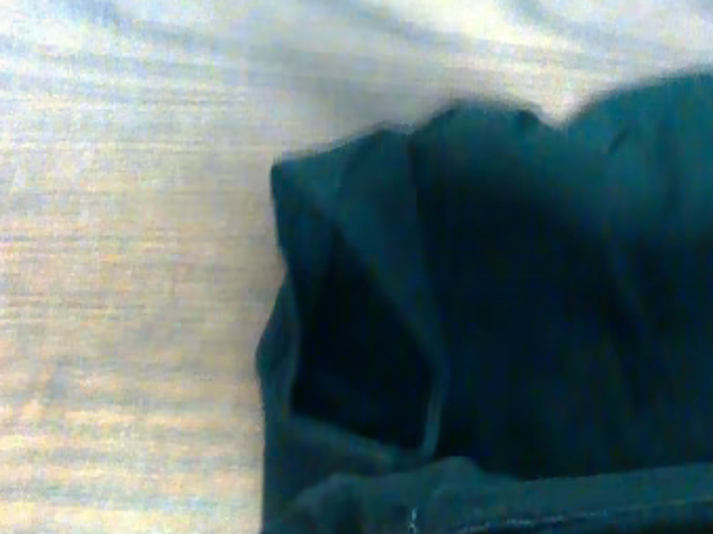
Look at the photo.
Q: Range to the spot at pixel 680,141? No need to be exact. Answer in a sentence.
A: Measured from the camera, the spot at pixel 680,141 is 30 centimetres away.
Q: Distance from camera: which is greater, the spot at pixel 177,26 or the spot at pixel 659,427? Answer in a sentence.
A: Of the spot at pixel 177,26 and the spot at pixel 659,427, the camera is farther from the spot at pixel 177,26.
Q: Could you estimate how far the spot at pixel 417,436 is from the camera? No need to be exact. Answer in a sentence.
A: The spot at pixel 417,436 lies at roughly 24 centimetres from the camera.
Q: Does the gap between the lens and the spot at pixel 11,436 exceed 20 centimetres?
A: Yes
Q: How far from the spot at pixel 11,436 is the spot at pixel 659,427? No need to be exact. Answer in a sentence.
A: Measured point to point, the spot at pixel 659,427 and the spot at pixel 11,436 are 24 centimetres apart.
